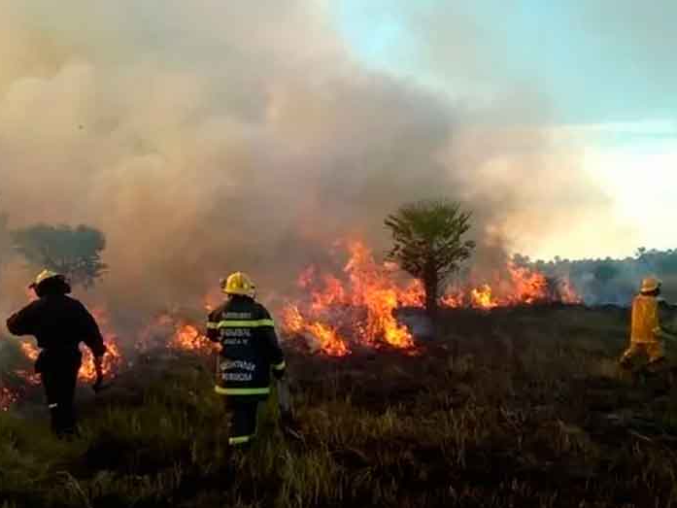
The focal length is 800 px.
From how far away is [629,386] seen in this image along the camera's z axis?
14.1m

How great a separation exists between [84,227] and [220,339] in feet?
66.0

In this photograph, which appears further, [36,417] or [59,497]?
[36,417]

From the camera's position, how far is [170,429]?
920 cm

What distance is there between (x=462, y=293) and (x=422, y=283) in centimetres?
361

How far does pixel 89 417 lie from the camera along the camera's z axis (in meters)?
10.1

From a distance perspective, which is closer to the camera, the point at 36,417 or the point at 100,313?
the point at 36,417

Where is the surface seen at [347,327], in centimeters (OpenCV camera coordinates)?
(24, 206, 2234)

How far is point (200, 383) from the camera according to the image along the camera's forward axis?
13.0 metres

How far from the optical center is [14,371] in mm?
15291

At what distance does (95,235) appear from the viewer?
2709 centimetres

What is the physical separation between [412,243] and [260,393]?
16.5 meters

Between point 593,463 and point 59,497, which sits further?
point 593,463

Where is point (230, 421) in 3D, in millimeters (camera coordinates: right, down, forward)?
(-1119, 1732, 8290)

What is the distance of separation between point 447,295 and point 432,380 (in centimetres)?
1369

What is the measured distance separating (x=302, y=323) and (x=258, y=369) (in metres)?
13.9

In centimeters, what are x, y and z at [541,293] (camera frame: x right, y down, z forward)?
(806, 158, 3212)

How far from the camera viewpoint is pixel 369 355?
61.7 feet

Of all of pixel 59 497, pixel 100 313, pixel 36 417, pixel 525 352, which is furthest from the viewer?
pixel 100 313

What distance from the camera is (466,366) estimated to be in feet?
54.1

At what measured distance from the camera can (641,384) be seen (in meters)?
14.2

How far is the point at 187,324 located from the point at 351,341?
497 centimetres

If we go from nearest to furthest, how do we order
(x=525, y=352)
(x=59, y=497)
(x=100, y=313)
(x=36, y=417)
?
(x=59, y=497)
(x=36, y=417)
(x=525, y=352)
(x=100, y=313)
